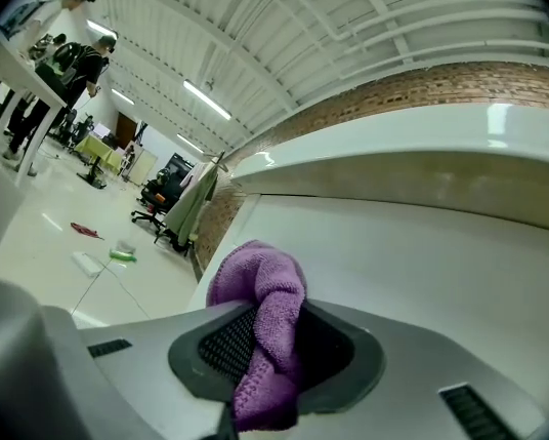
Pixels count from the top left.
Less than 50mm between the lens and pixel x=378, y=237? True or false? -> false
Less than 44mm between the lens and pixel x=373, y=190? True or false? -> false
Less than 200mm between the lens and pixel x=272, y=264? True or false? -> true
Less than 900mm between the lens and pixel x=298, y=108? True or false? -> false
